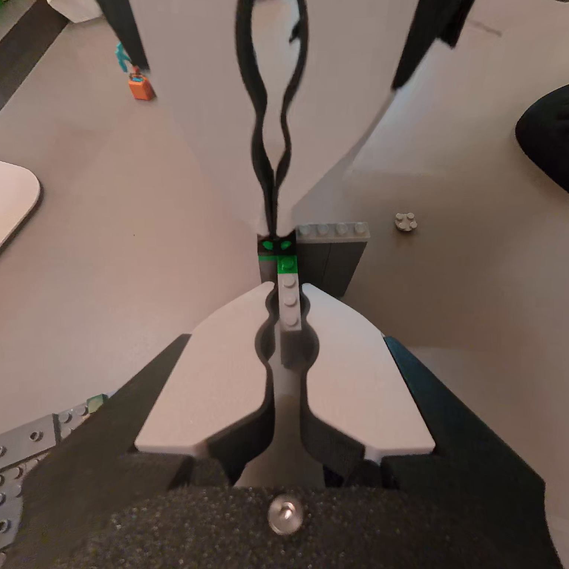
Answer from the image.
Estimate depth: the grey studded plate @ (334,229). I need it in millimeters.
about 133 mm

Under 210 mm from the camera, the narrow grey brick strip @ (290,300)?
yes

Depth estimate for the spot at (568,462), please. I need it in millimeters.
about 144 mm

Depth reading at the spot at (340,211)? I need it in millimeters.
about 219 mm

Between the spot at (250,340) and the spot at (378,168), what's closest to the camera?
the spot at (250,340)

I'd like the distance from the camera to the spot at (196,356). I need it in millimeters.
about 84 mm

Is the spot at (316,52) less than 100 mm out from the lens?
yes

